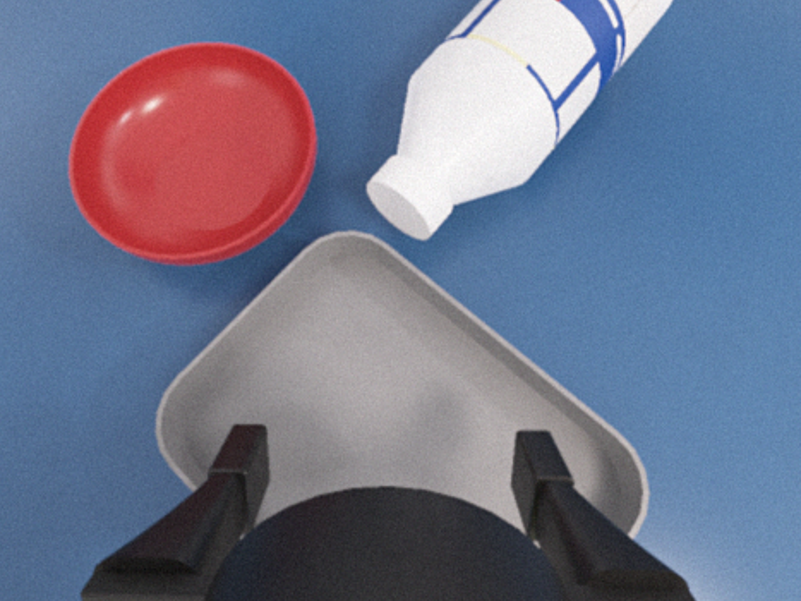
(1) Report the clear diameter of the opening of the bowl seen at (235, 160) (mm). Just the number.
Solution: 97
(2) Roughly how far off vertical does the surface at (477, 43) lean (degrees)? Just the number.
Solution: 73
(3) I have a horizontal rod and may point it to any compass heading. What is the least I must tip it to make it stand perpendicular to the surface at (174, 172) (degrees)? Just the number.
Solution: 90
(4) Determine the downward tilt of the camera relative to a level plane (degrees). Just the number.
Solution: 71
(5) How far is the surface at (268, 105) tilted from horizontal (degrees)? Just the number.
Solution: 36
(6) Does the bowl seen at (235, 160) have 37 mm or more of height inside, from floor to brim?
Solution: No.
